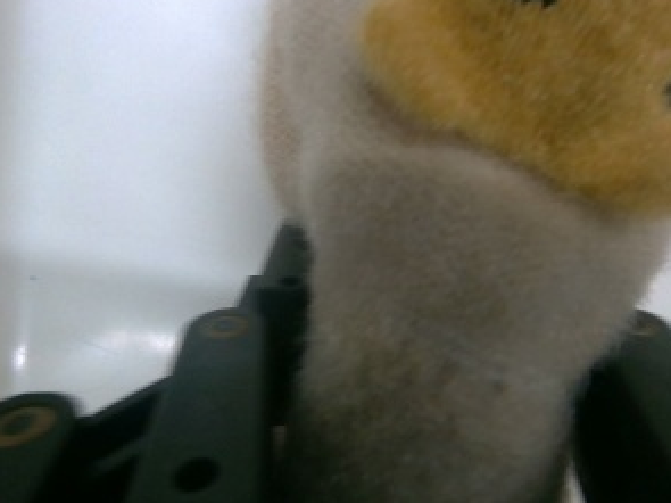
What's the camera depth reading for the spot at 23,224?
Estimated at 10.8 centimetres.
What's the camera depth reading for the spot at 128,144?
Estimated at 10.8 centimetres.
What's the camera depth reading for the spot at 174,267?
Estimated at 11.6 centimetres.
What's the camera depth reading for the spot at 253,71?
Estimated at 10.5 centimetres.
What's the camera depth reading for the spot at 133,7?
Estimated at 10.4 centimetres.
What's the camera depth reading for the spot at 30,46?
Estimated at 10.2 centimetres.
